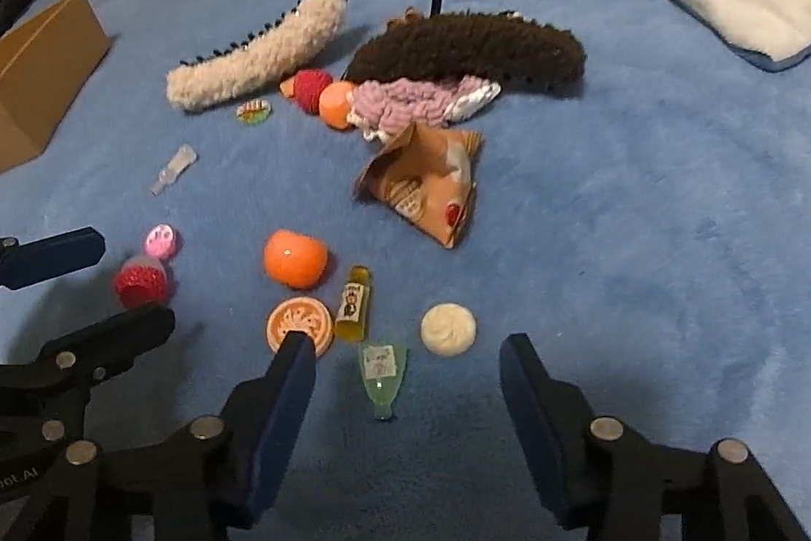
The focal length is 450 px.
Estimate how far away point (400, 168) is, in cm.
16.8
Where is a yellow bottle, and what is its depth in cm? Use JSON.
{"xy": [356, 302], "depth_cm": 15.7}
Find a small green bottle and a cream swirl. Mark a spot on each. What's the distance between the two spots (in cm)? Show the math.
Small green bottle: pixel (383, 373), depth ≈ 14.2 cm
Cream swirl: pixel (448, 329), depth ≈ 15.0 cm
Offset across the image ≈ 2.6 cm
Depth offset = 15.0 - 14.2 = 0.8 cm
Distance = √(offset across the image² + depth offset²) = √(2.6² + 0.8²) = 2.7 cm
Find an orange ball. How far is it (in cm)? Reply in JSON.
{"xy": [296, 257], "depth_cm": 16.3}
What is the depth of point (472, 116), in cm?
21.7
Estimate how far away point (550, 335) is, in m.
0.146
